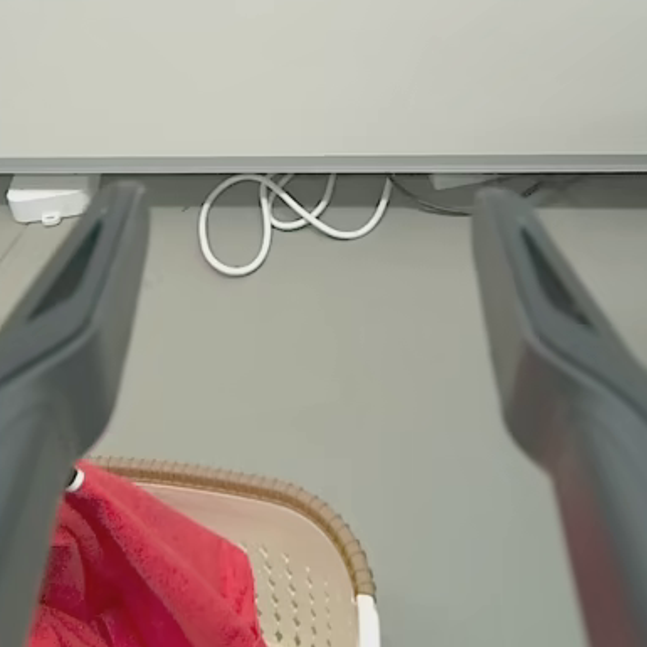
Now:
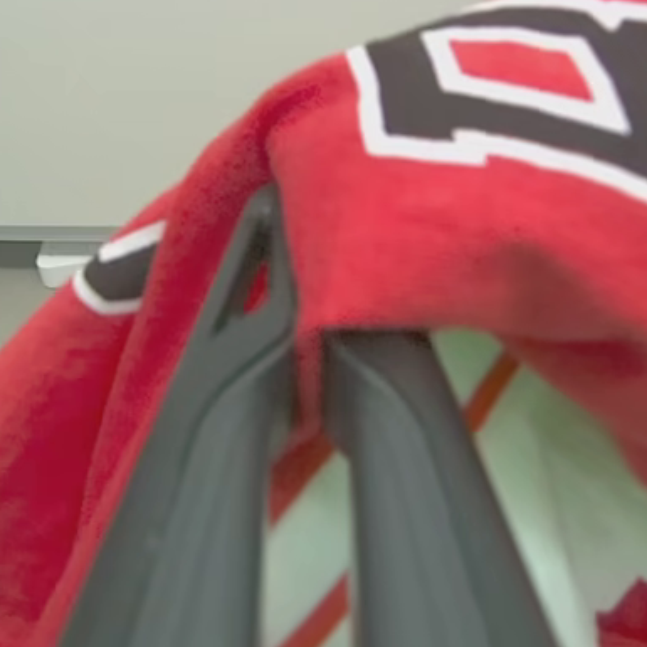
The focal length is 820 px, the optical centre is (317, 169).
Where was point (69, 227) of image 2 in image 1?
[41, 159]
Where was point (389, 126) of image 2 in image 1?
moved
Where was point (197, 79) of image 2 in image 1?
out of view
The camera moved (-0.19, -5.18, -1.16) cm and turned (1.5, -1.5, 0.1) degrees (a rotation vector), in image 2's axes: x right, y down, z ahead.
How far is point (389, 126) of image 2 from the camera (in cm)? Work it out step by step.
Match in image 1: it moved, so can't triangulate
Depth by eye: about 7.2 cm
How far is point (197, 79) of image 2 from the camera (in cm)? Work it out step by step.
Match in image 1: out of view, so can't triangulate
Depth by eye: about 75.5 cm
